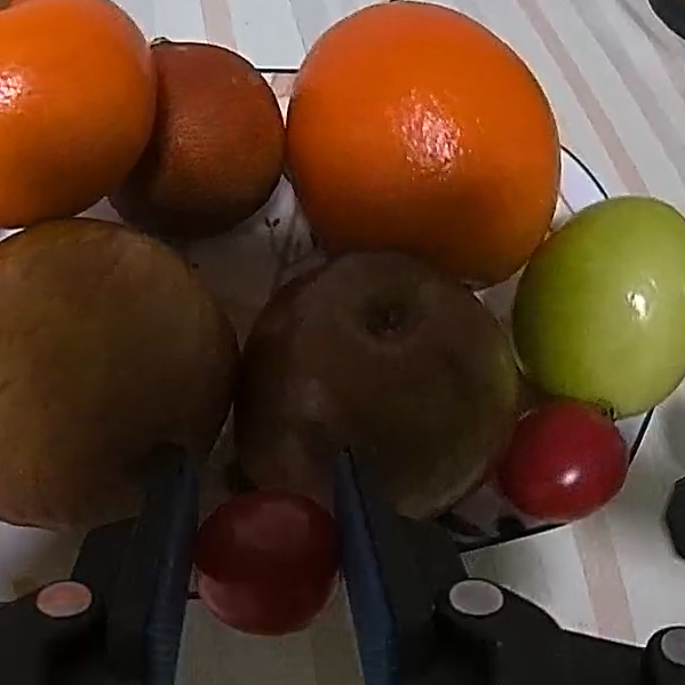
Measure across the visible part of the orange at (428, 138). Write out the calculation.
Actual span ≈ 7.1 cm
Endpoints: (290, 107), (558, 167)
Span in the image = sqrt((558 - 290)^2 + (167 - 107)^2) = 275 px
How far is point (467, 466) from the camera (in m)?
0.136
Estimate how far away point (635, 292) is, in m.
0.151
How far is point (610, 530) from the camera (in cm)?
18.4
